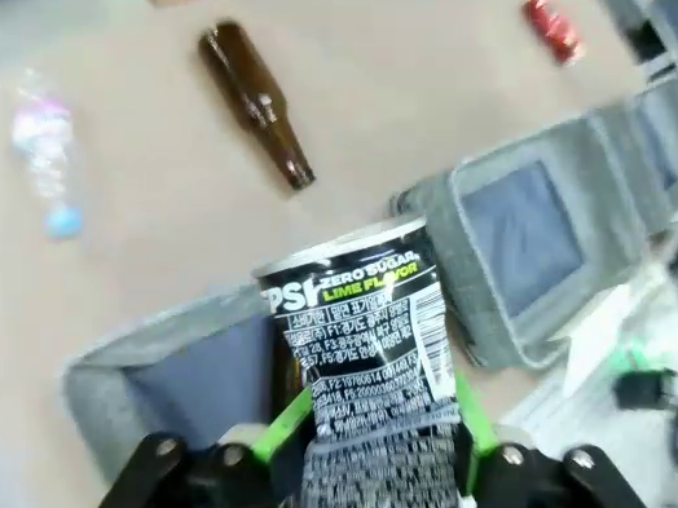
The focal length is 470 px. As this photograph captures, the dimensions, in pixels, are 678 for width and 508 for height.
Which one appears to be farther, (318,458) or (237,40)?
(237,40)

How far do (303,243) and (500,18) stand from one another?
0.50 metres

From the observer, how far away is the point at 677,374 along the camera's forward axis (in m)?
0.75

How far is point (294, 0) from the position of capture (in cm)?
52.7

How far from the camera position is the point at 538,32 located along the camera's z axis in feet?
2.23

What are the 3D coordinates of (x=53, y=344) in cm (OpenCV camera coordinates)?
(-26.0, 7.8, 36.7)

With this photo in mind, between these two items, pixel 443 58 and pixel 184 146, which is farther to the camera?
pixel 443 58

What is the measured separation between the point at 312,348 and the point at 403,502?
5.3 centimetres

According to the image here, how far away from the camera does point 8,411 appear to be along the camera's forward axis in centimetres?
33.6

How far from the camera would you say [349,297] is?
0.379 feet

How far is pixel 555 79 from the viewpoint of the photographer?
667 millimetres

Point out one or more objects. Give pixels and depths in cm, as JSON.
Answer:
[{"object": "black can", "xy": [373, 379], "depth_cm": 11.8}, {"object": "red can", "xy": [550, 26], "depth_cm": 64.7}]

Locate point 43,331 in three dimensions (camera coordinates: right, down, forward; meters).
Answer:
(-0.270, 0.067, 0.366)

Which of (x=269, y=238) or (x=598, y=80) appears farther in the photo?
(x=598, y=80)

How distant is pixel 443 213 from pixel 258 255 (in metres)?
0.18

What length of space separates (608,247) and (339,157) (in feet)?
1.26

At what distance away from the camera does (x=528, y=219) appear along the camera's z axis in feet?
1.87

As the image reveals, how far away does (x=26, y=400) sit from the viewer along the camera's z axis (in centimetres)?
34.6
